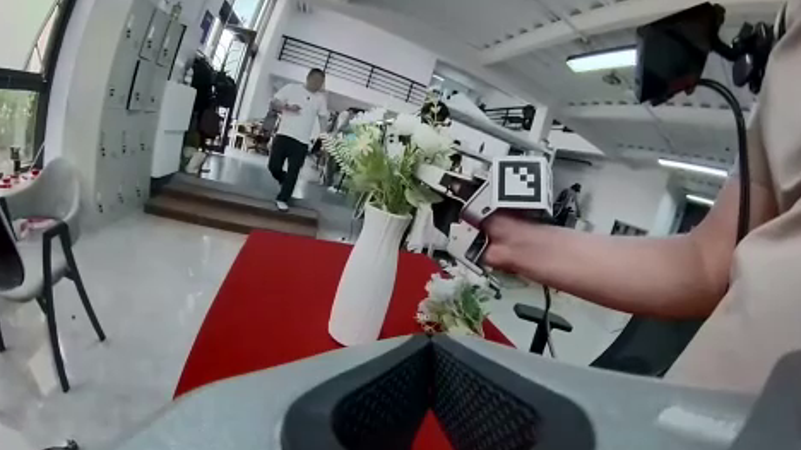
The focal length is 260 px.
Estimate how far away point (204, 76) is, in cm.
235.0
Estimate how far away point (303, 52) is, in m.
6.837
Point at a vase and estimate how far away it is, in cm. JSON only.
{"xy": [363, 279], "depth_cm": 38.2}
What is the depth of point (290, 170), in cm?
272.4
